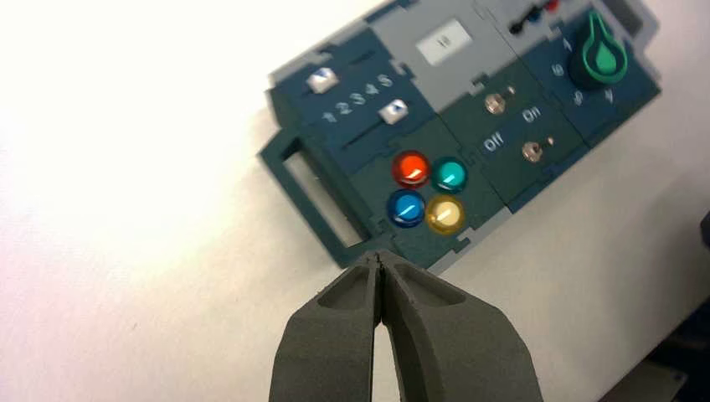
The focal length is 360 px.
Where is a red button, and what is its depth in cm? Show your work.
Position in the image: (411, 168)
Opposite edges: (394, 174), (428, 163)
Span in the image = sqrt((428 - 394)**2 + (174 - 163)**2) = 36 px
Physical span ~ 3.0 cm
Depth = focal length * physical span / span in the image = 360 * 3.0 / 36 = 30.0 cm
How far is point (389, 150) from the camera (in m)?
0.31
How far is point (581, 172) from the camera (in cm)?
42.2
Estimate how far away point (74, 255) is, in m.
0.35
